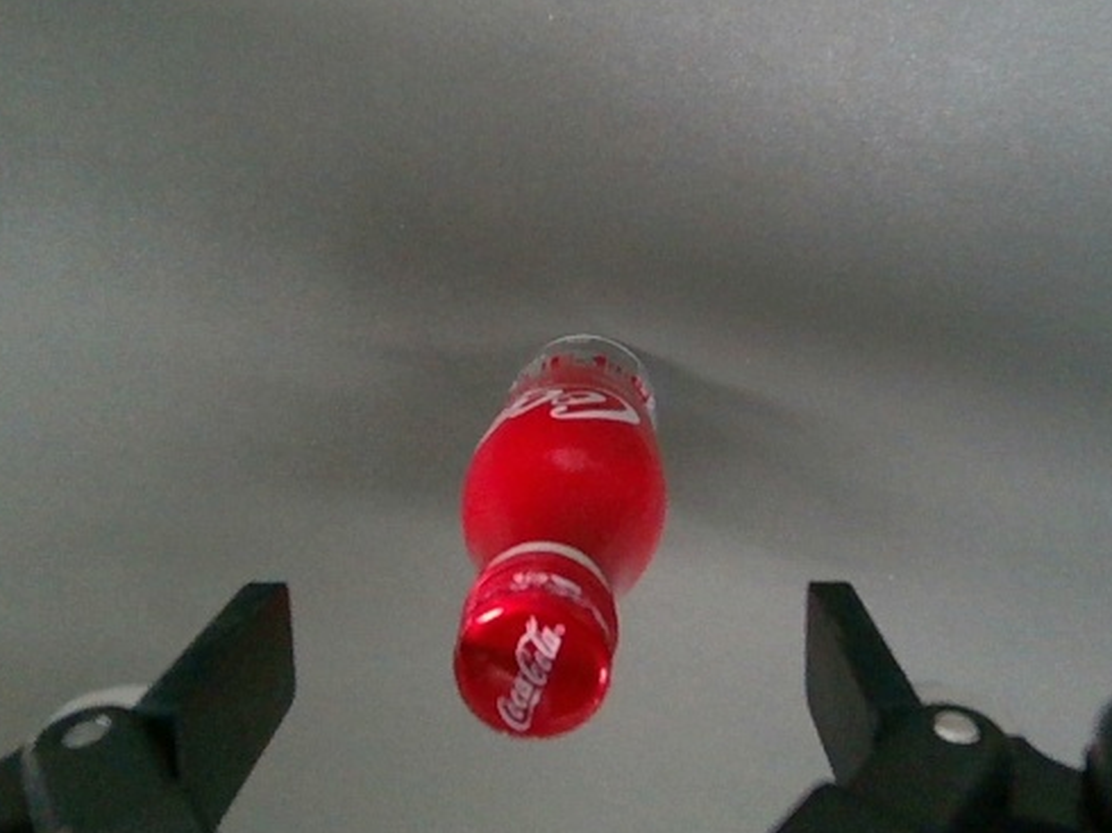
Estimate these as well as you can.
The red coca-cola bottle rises 7.2 in from the table.
